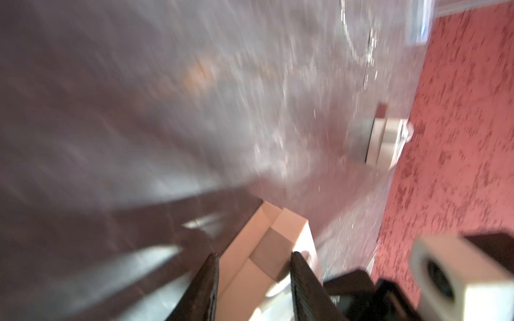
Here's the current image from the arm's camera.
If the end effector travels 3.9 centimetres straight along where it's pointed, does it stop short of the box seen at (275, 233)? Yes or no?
No
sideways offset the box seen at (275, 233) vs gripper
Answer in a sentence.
Taken left-right from the claw, the box seen at (275, 233) is located 0.5 inches to the right.
